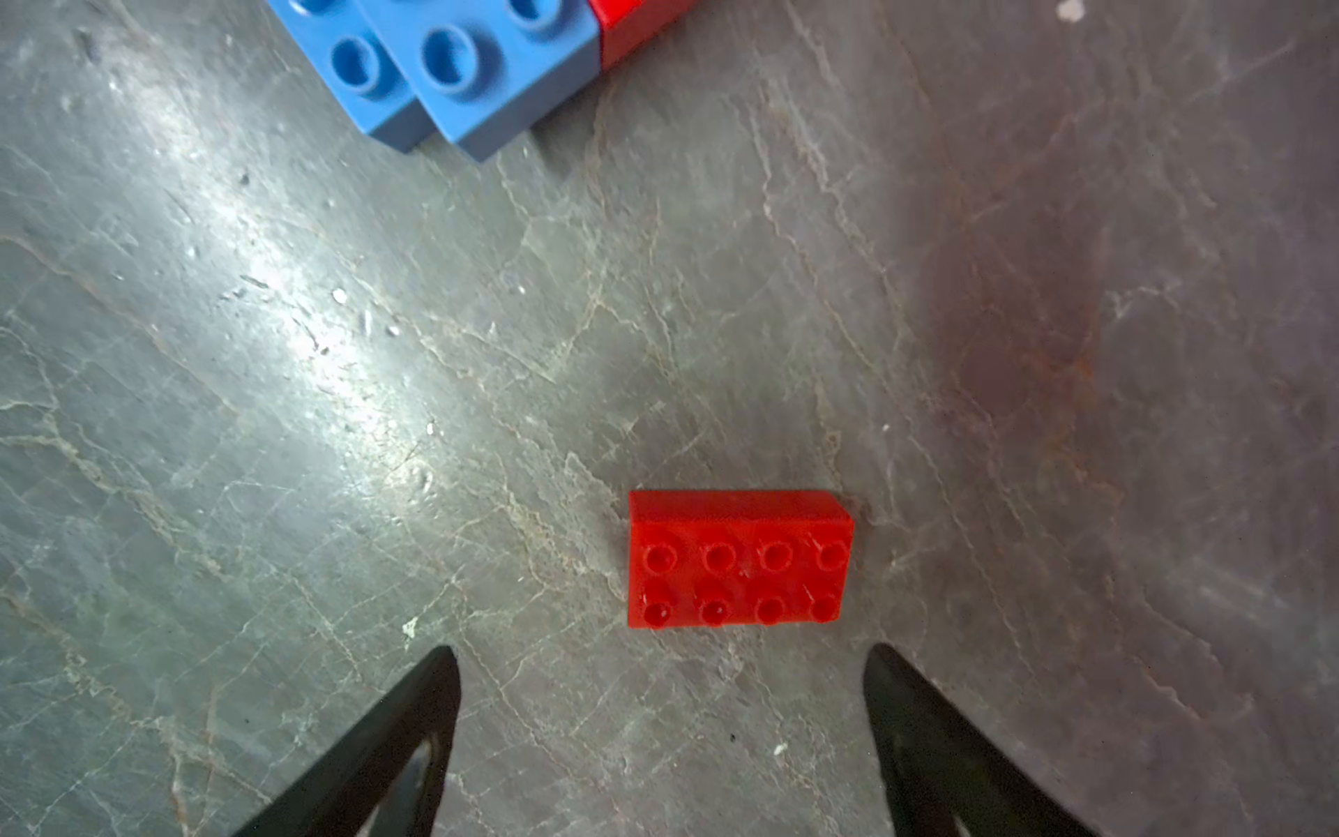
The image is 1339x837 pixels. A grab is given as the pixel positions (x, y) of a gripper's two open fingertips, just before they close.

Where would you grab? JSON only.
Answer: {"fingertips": [[605, 609], [850, 480]]}

